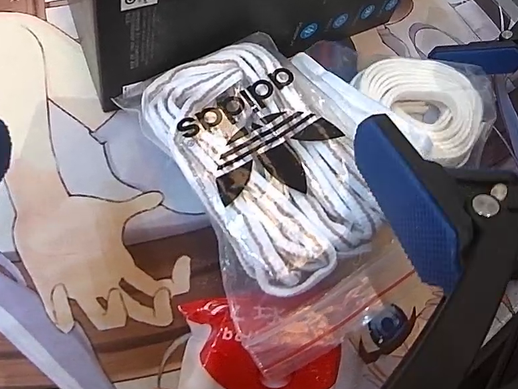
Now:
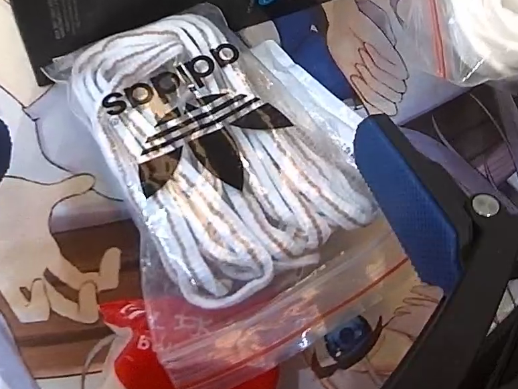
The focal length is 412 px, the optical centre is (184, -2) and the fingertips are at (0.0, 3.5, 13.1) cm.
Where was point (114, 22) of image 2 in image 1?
[181, 53]
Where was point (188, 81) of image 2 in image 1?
[251, 103]
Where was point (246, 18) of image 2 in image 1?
[291, 49]
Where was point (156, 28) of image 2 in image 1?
[218, 58]
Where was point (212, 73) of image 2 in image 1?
[271, 95]
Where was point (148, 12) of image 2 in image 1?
[209, 43]
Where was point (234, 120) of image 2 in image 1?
[293, 134]
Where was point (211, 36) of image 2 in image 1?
[267, 62]
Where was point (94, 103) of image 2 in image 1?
[168, 128]
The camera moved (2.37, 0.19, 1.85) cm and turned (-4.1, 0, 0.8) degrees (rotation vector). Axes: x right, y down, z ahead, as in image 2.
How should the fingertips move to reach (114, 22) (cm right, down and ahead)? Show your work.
Same point in image 1: (181, 53)
Lens distortion: small
With the camera's turn undone = (181, 53) rotated by (4.1, 0, -0.8) degrees = (182, 23)
Disparity in x = 182 − 114 = 68 px
Pixels from centre = 182 − 184 = -2 px
Depth = (focal length × move right − pixels from centre × move ahead) / disparity = (412 × 2.37 − (-2) × 1.85) / 68 = (976.44 − (-3.7)) / 68 = 980.14 / 68 = 14.4 cm
Right of the camera = (x − centre x) × depth / focal length = (114 − 184) × 14.4 / 412 = -2.4 cm
Down from the camera = (y − centre y) × depth / focal length = (22 − (-2)) × 14.4 / 412 = 0.8 cm
From the fingertips = (right, down, depth) − fingertips = (-2.4, 0.8, 14.4) − (0.0, 3.5, 13.1) = (-2.4, -2.7, 1.3) cm
Between the fingers? no
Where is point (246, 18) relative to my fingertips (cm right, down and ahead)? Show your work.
Same point in image 1: (291, 49)
Lens distortion: small
With the camera's turn undone = (291, 49) rotated by (4.1, 0, -0.8) degrees = (291, 18)
Disparity in x = 291 − 246 = 45 px
Pixels from centre = 291 − 184 = 107 px
Depth = (focal length × move right − pixels from centre × move ahead) / disparity = (412 × 2.37 − 107 × 1.85) / 45 = (976.44 − 197.95) / 45 = 778.49 / 45 = 17.3 cm
Right of the camera = (x − centre x) × depth / focal length = (246 − 184) × 17.3 / 412 = 2.6 cm
Down from the camera = (y − centre y) × depth / focal length = (18 − (-2)) × 17.3 / 412 = 0.8 cm
From the fingertips = (right, down, depth) − fingertips = (2.6, 0.8, 17.3) − (0.0, 3.5, 13.1) = (2.6, -2.7, 4.2) cm
Between the fingers? no
